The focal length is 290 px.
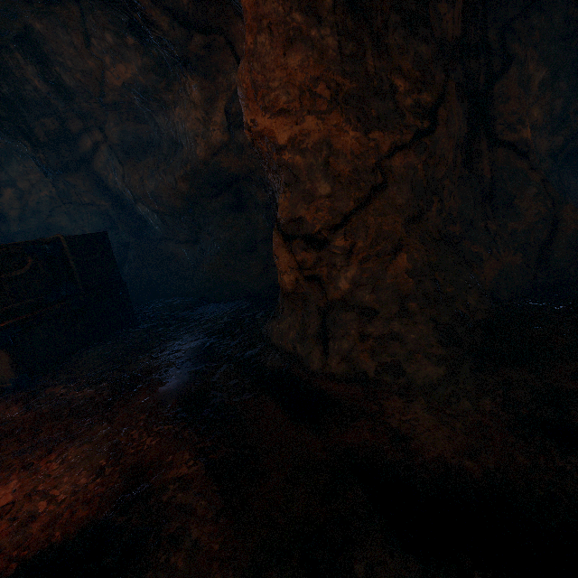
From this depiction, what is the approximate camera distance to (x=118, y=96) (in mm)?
5652

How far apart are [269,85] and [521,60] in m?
3.56

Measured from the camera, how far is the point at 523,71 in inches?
148

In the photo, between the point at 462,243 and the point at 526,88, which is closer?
the point at 462,243

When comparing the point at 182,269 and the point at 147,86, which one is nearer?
the point at 147,86

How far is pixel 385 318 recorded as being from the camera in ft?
7.94

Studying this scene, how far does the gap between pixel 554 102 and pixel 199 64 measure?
18.7ft

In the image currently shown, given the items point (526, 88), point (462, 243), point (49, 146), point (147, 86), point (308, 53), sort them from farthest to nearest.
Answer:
point (49, 146) → point (147, 86) → point (526, 88) → point (462, 243) → point (308, 53)

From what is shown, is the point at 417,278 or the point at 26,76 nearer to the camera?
the point at 417,278

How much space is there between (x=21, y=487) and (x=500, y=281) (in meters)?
4.80

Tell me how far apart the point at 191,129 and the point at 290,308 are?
12.9 ft

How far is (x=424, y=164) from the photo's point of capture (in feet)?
9.27

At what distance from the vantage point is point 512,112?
366 centimetres

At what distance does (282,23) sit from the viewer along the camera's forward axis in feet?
7.64

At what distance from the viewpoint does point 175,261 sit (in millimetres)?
6934

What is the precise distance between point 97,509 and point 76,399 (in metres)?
1.75

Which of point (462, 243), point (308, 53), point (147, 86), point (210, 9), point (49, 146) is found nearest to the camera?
point (308, 53)

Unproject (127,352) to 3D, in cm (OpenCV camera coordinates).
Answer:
(-221, 87, 396)

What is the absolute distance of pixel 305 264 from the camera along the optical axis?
264 cm

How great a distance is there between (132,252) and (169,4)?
5075 mm

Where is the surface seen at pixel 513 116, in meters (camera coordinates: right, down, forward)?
(2.85, -2.18, 3.67)

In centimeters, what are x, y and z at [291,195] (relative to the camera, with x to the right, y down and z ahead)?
(2, -87, 268)

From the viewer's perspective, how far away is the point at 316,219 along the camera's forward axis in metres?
2.51
